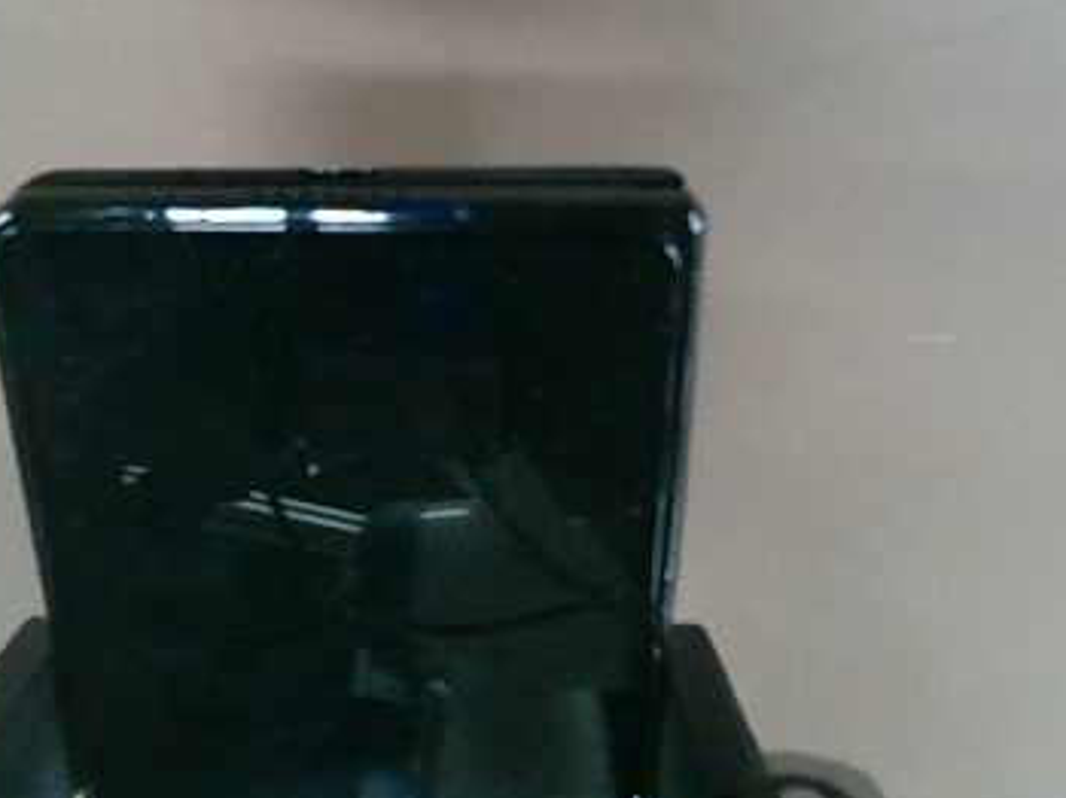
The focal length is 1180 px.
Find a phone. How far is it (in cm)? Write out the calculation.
Pixel: (345, 424)
Endpoints: (41, 566), (671, 566)
Size in pixels = 671 - 41 = 630 px
True size ≈ 7.1 cm
Depth = focal length × true size / size in pixels = 1180 × 7.1 / 630 = 13.3 cm
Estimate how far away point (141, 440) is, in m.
0.13
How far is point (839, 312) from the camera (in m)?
0.23
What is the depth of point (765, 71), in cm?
21.0
